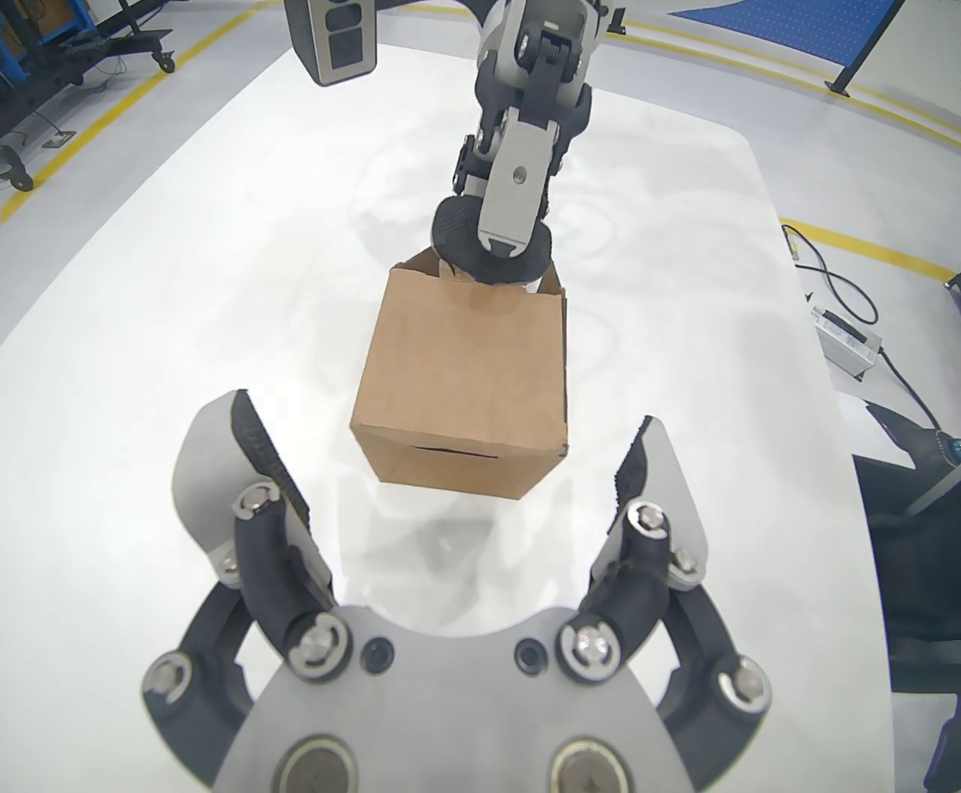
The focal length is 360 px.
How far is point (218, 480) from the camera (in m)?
0.074
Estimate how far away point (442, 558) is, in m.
0.185
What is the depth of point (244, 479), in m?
0.077
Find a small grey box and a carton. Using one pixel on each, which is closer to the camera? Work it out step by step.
Small grey box: at (845, 339), depth ≈ 99.0 cm
Carton: at (465, 391), depth ≈ 13.9 cm
Compare the depths: 13.9 < 99.0
Closer to the camera: carton
